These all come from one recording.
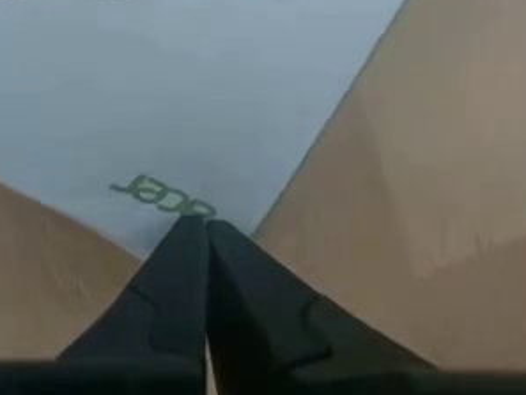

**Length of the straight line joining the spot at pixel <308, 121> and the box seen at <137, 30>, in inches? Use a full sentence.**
In the real scene, the spot at pixel <308, 121> and the box seen at <137, 30> are separated by 1.3 inches, point to point.

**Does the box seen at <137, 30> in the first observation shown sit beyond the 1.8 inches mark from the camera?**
yes

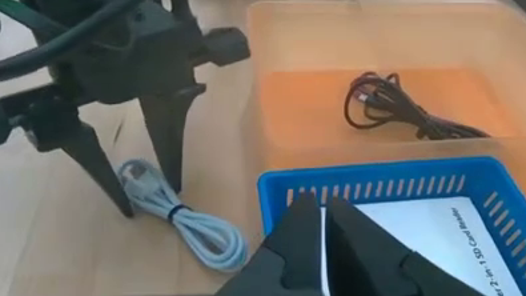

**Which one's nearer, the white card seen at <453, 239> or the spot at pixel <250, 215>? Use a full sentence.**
Looking at the white card seen at <453, 239> and the spot at pixel <250, 215>, the camera sits closer to the white card seen at <453, 239>.

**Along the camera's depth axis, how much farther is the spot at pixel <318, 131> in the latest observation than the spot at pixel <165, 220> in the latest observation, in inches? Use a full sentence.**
Depth-wise, the spot at pixel <318, 131> in the latest observation exceeds the spot at pixel <165, 220> in the latest observation by 2.7 inches.

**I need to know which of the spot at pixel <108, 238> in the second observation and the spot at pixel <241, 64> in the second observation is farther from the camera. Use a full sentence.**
Depth comparison of the spot at pixel <108, 238> in the second observation and the spot at pixel <241, 64> in the second observation: the farther is the spot at pixel <241, 64> in the second observation.

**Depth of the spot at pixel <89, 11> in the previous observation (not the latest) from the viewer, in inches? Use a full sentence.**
In camera coordinates, the spot at pixel <89, 11> in the previous observation (not the latest) has a depth of 3.2 inches.

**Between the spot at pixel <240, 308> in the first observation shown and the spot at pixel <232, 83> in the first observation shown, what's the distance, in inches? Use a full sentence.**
The vector from the spot at pixel <240, 308> in the first observation shown to the spot at pixel <232, 83> in the first observation shown has a length of 1.5 inches.

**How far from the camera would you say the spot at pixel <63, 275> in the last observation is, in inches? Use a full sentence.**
Looking through the camera, the spot at pixel <63, 275> in the last observation is about 10.2 inches away.

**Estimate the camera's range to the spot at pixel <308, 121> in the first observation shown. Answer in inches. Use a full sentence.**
The camera's distance to the spot at pixel <308, 121> in the first observation shown comes out to 4.0 inches.

